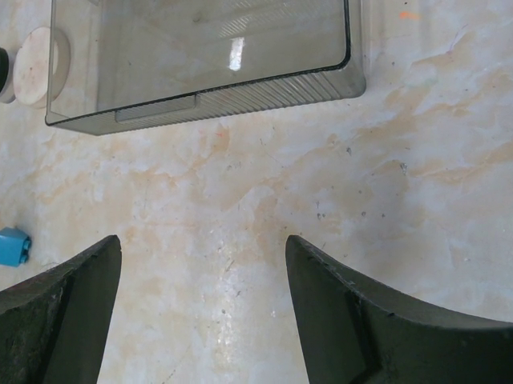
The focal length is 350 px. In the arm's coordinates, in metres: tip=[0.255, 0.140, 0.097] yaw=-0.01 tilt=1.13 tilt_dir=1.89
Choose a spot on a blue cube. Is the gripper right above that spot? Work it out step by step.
Blue cube: pixel (10, 247)
Where the gripper would land: (280, 245)
Offset right in the picture ≈ -0.287 m
Offset up in the picture ≈ -0.003 m
Picture right, in the arm's axes = (cos(yaw), sin(yaw)) = (cos(-0.01), sin(-0.01)) = (1.000, -0.010)
Picture up, in the arm's axes = (-sin(yaw), cos(yaw)) = (0.010, 1.000)
Move = offset right · picture right + offset up · picture up = -0.287 · (1.000, -0.010) + (-0.003) · (0.010, 1.000) = (-0.287, 0.000) m
Target = tip + move = (0.255, 0.140) + (-0.287, 0.000) = (-0.032, 0.140) m
Distance to move = √((-0.287)² + 0.000²) = 0.287 m
Lined up (within 0.02 m)? 0.287 ≥ 0.02, so no
